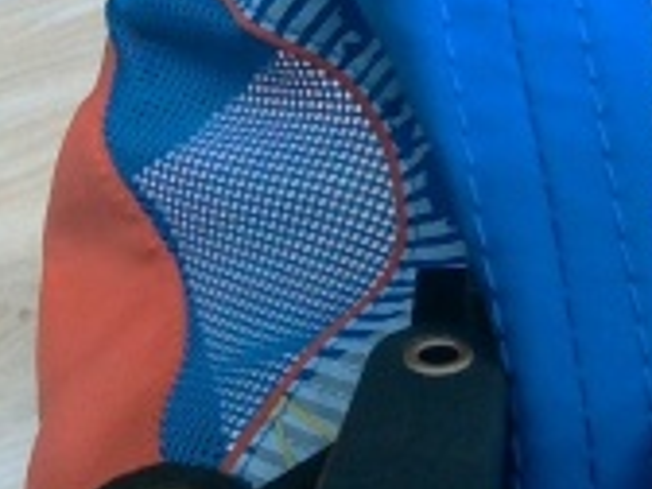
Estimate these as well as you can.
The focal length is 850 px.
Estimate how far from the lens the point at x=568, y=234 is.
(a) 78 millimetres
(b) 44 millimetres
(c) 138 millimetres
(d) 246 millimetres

a

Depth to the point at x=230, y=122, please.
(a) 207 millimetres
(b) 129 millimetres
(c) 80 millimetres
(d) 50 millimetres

b

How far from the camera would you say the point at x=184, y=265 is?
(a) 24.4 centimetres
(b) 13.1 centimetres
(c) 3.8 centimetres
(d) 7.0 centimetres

b

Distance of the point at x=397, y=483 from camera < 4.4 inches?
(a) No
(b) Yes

b

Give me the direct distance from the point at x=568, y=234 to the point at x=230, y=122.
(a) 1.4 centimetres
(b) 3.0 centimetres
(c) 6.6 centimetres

c

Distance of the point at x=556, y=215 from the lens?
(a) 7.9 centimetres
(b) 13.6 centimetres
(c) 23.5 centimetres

a

